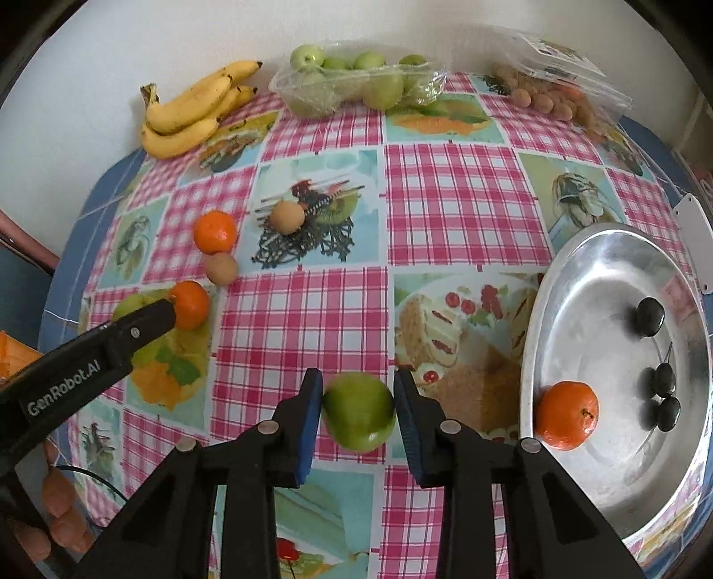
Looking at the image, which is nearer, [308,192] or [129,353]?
[129,353]

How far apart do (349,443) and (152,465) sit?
198 millimetres

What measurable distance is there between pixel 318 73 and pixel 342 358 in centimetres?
32.7

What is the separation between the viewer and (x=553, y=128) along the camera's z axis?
0.651 feet

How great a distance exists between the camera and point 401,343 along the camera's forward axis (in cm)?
16.2

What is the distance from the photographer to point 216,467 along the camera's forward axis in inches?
2.47

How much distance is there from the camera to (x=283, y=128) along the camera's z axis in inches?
10.12

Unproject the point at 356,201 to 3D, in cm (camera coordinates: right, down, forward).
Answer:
(0.1, -8.1, 20.1)

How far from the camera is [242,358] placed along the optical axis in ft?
0.578

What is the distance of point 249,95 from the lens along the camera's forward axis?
0.292 meters

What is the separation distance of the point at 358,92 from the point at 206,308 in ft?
0.791

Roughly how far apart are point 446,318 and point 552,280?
70 millimetres

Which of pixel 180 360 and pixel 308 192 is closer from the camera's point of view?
pixel 180 360

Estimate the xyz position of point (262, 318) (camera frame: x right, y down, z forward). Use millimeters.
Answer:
(-65, 9, 183)

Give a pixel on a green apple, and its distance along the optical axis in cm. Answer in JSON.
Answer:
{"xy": [358, 412], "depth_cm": 10.3}

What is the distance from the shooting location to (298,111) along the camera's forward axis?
235 mm

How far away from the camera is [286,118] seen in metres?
0.266

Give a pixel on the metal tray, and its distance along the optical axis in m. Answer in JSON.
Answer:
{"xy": [557, 276], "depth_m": 0.124}

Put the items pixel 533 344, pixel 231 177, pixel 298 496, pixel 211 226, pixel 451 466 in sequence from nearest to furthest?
pixel 451 466 → pixel 533 344 → pixel 298 496 → pixel 211 226 → pixel 231 177
